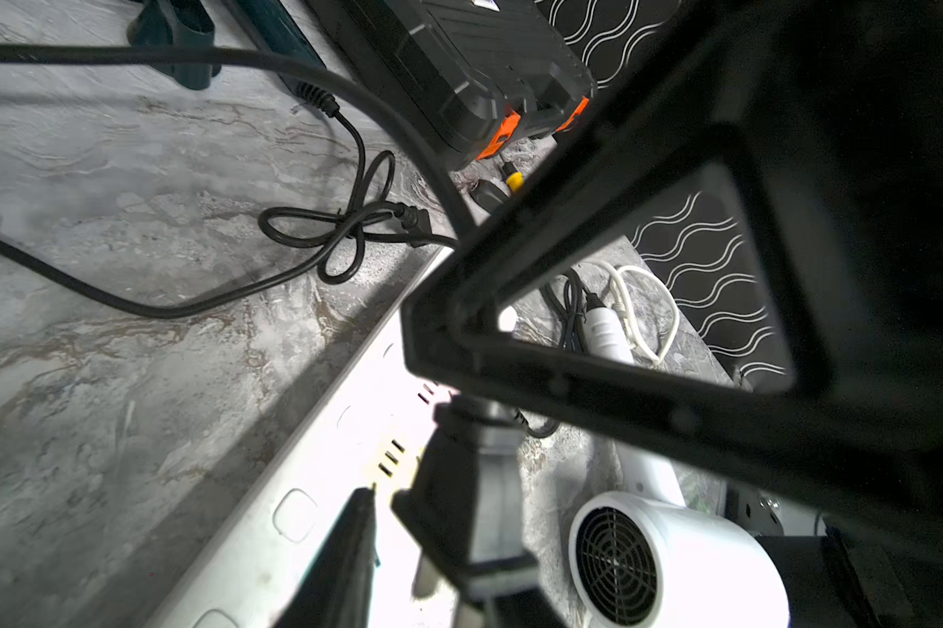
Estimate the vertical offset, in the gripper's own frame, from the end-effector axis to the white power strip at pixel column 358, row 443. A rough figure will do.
down: 0.04m
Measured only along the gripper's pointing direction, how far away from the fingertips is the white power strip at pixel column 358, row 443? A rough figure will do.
0.06m
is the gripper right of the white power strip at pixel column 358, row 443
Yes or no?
yes
